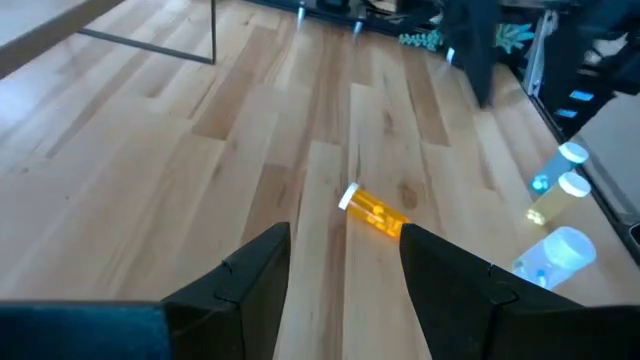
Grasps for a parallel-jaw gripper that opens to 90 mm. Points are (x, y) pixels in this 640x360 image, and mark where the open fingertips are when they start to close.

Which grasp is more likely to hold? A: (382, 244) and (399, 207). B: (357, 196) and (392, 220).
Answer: A

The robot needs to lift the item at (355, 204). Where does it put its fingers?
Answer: [[336, 196], [406, 227]]

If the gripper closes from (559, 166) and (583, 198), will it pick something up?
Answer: No

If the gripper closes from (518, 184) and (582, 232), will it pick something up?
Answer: Yes

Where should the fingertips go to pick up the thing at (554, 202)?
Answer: [[533, 185], [575, 218]]

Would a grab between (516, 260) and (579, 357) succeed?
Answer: No

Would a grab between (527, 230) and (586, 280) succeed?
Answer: Yes

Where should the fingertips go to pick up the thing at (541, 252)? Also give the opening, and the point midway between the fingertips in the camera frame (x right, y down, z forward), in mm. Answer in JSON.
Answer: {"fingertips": [[521, 249], [582, 270]], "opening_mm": 54, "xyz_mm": [196, 66, 275]}

